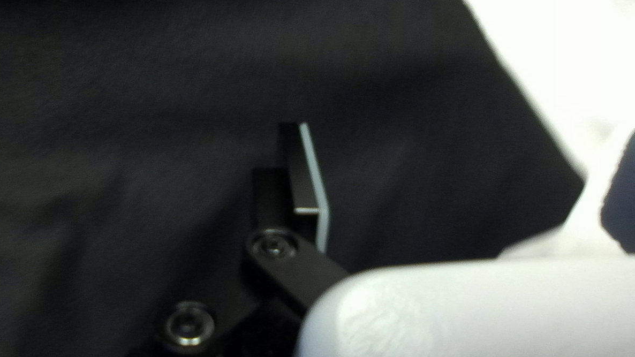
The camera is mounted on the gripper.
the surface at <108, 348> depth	23 cm
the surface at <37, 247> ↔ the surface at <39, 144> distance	4 cm
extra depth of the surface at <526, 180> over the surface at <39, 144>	7 cm
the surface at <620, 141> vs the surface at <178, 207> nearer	the surface at <178, 207>
